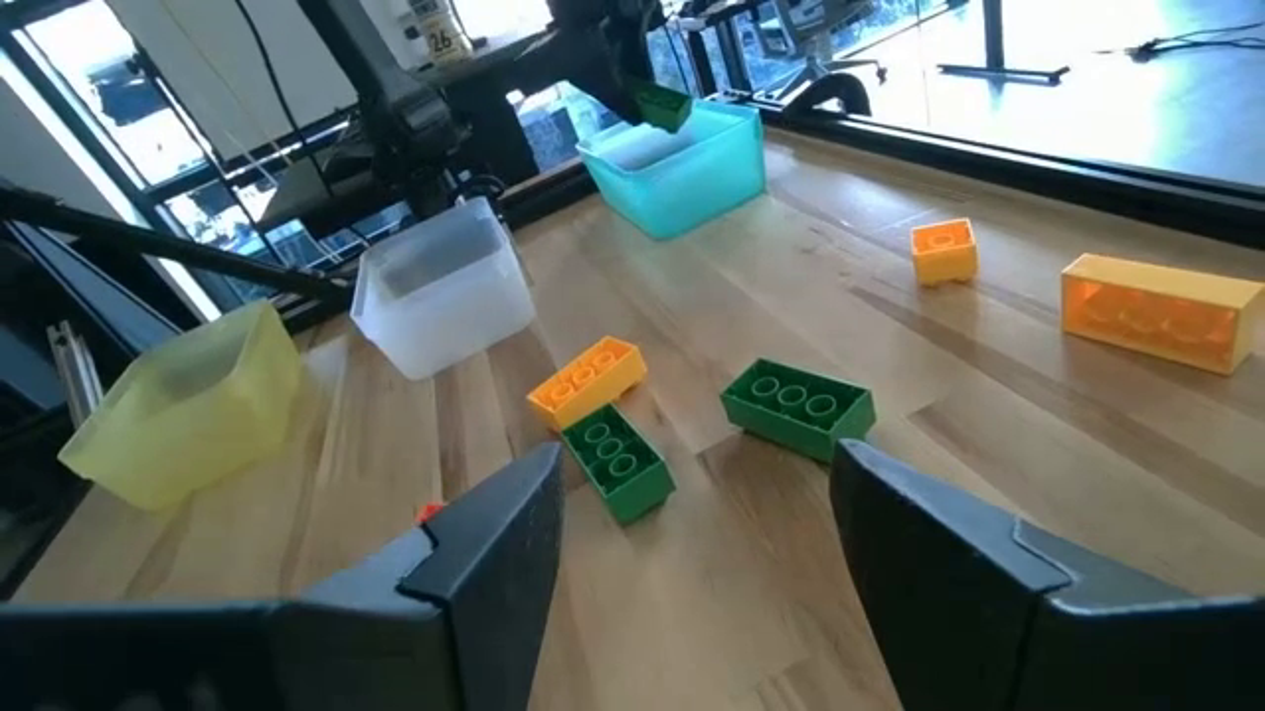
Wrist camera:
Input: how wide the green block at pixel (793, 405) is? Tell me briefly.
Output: Probably around 3.6 centimetres.
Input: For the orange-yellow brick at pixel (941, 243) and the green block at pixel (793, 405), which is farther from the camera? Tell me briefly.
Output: The orange-yellow brick.
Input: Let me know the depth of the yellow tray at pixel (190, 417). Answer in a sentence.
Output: The yellow tray at pixel (190, 417) sits about 44.1 centimetres away.
